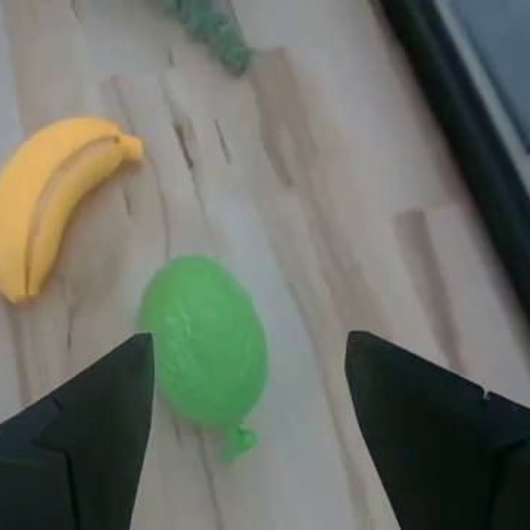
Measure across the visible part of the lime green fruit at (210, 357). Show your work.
True size ≈ 8.2 cm
Opposite edges: (179, 257), (240, 452)
Size in the image = √((240 - 179)² + (452 - 257)²) = 204 px
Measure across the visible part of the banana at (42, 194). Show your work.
True size ≈ 3.4 cm
Opposite edges: (3, 165), (69, 215)
Size in the image = √((69 - 3)² + (215 - 165)²) = 83 px
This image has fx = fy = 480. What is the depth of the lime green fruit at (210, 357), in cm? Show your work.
Depth = focal length × true size / size in the image = 480 × 8.2 / 204 = 19.3 cm
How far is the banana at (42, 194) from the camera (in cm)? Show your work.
Depth = focal length × true size / size in the image = 480 × 3.4 / 83 = 19.7 cm
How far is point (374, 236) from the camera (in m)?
0.248
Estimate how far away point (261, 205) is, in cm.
24.6
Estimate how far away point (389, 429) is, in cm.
8.6
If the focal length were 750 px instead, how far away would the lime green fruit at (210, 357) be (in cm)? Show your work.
Depth = focal length × true size / size in the image = 750 × 8.2 / 204 = 30.1 cm
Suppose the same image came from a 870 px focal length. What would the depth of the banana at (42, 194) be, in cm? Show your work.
Depth = focal length × true size / size in the image = 870 × 3.4 / 83 = 35.6 cm
